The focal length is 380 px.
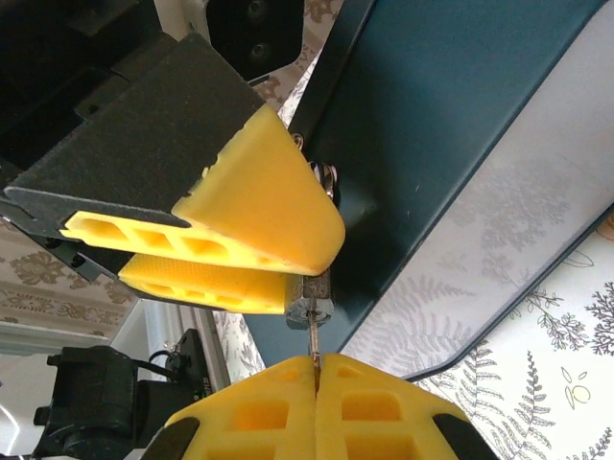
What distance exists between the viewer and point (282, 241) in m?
0.085

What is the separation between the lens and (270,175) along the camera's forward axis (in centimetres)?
8.4

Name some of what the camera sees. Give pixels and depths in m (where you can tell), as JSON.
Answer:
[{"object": "thin key", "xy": [314, 343]}, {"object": "box", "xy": [460, 125], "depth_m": 0.094}]

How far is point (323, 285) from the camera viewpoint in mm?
93

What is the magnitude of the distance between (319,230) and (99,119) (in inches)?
2.16

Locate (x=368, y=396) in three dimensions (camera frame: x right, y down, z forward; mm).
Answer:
(11, 32, 71)

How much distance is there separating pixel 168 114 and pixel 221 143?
0.014 metres

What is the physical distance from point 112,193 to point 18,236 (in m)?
0.606

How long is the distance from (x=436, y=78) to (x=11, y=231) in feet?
2.087

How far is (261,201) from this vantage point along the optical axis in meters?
0.083

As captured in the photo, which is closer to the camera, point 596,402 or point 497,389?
point 596,402

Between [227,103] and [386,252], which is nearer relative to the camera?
[227,103]

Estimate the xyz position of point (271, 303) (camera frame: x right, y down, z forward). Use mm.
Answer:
(-12, 23, 118)

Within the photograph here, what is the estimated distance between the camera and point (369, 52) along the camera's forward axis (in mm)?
118

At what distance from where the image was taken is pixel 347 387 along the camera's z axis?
7.3 cm

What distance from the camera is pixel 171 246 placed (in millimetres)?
89

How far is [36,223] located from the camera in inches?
3.35
